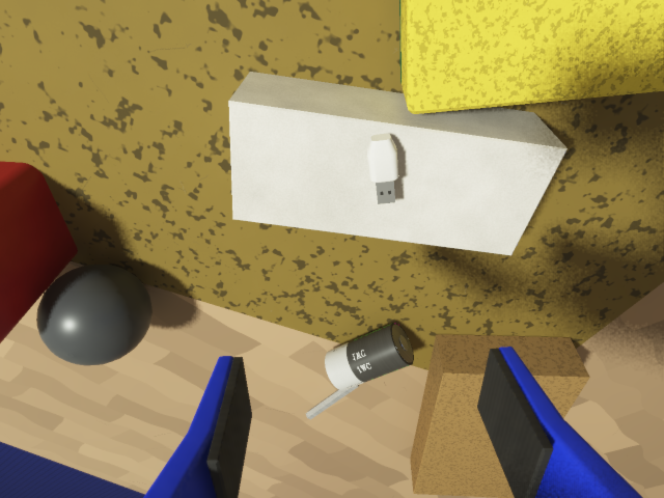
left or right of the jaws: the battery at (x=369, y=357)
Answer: right
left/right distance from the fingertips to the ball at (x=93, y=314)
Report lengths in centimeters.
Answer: left by 14.9 cm
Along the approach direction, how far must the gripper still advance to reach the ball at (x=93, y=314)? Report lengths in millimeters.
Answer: 115 mm
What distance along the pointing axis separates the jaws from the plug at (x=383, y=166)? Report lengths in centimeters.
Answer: 8.3 cm
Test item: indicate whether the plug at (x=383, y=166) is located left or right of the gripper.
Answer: right
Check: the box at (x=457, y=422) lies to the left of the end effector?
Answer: no
